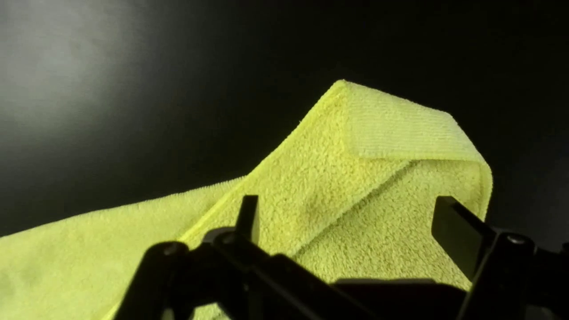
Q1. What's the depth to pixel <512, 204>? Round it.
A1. Estimated at 21 cm.

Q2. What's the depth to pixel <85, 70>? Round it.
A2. Estimated at 21 cm.

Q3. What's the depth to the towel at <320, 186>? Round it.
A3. Estimated at 20 cm.

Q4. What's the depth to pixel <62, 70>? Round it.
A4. Estimated at 21 cm.

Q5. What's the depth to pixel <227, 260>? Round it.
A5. Estimated at 10 cm.

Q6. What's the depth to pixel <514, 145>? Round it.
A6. Estimated at 21 cm.

